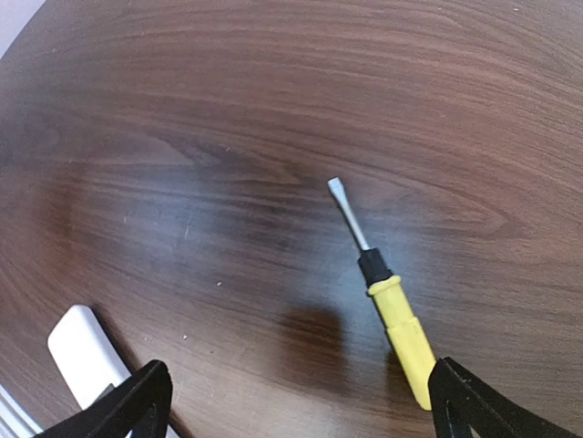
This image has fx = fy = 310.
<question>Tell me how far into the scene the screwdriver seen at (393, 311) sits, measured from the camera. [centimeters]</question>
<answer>15.4 cm.</answer>
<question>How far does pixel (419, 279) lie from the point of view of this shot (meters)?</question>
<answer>0.171 m.</answer>
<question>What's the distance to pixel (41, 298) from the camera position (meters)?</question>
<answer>0.203 m.</answer>
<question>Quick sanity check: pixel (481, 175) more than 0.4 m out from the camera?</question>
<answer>No.</answer>
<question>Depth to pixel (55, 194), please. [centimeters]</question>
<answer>23.1 cm.</answer>
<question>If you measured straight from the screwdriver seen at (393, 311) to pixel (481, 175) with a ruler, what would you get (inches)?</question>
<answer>4.4 in.</answer>
